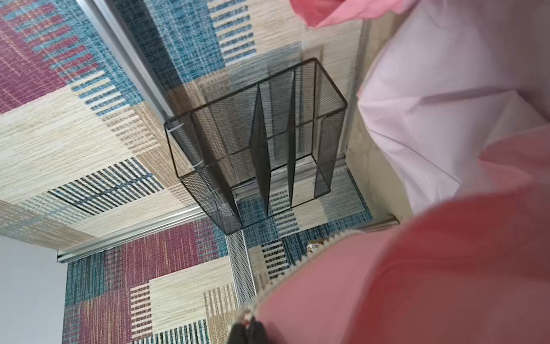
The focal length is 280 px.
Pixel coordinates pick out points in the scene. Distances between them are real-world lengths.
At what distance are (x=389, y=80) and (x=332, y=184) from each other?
58.1 centimetres

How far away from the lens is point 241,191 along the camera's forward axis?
2.742ft

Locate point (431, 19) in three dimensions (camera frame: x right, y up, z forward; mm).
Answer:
(122, 112, 239)

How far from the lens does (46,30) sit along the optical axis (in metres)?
0.357

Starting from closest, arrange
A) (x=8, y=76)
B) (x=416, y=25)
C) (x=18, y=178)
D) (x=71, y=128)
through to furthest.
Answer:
1. (x=416, y=25)
2. (x=8, y=76)
3. (x=71, y=128)
4. (x=18, y=178)

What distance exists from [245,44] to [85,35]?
24.8cm

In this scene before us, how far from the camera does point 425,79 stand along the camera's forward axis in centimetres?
29.1

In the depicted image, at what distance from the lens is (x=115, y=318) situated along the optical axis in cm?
75.0

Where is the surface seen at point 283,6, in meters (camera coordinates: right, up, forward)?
(0.010, 0.249, 0.463)

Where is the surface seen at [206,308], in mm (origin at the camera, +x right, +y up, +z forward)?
(-191, -354, 744)

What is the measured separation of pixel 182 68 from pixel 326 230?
0.559 meters

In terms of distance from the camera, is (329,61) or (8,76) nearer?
(8,76)

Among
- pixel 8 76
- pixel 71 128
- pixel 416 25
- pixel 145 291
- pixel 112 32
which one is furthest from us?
pixel 145 291

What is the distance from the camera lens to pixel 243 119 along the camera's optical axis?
0.615 m

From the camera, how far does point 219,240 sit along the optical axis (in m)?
0.830

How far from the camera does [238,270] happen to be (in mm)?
749

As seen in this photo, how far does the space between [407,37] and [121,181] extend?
63.9 cm

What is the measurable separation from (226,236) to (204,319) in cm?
21.5

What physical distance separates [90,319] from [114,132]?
1.886ft

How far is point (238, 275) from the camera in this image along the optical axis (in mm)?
745

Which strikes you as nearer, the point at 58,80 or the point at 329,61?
the point at 58,80

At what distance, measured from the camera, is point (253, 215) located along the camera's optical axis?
2.819 feet

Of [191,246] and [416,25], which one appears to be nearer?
[416,25]
